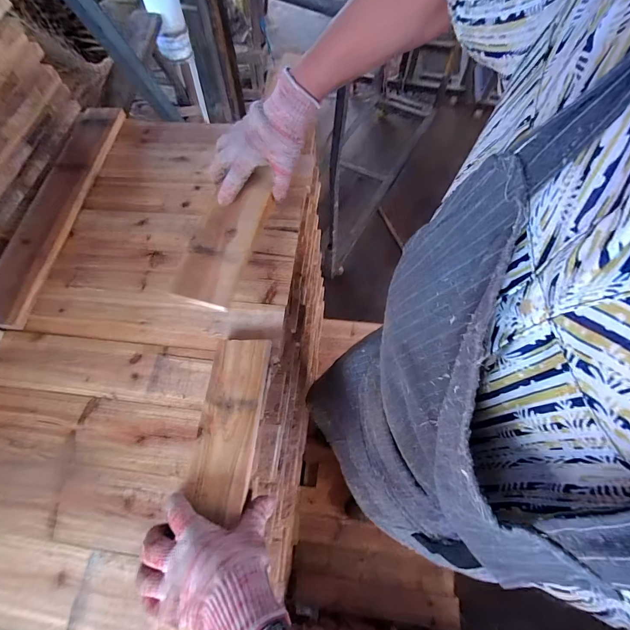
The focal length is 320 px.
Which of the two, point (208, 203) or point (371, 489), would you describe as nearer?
point (371, 489)

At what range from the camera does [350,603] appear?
98.7 centimetres

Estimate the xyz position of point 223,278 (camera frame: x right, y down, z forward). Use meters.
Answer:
(-0.121, -0.048, 0.419)

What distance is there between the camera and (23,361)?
45.3 centimetres

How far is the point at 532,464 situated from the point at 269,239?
0.46 m

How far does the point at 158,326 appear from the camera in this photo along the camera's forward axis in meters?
0.47

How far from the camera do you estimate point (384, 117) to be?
2.35 metres

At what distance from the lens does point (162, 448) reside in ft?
1.31

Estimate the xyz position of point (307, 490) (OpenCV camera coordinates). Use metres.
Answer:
(-0.029, 0.617, 1.121)

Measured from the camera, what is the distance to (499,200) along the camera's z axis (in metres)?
0.18

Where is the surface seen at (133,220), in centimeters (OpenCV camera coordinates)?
(-32.6, -16.8, 56.9)

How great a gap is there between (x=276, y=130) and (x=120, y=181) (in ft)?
1.25

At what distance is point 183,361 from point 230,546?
0.24m

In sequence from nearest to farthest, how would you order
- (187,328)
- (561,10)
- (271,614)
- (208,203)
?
(561,10) → (271,614) → (187,328) → (208,203)

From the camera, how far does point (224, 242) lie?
1.447 ft

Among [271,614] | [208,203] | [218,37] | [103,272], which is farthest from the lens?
[218,37]

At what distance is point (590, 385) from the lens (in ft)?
0.44

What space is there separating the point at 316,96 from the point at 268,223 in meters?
0.21

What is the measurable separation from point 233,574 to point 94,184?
0.67m

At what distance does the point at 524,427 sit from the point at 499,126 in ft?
0.62

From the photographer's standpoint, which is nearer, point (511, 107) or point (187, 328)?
point (511, 107)

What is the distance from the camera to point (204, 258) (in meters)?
0.42

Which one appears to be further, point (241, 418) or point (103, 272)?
point (103, 272)
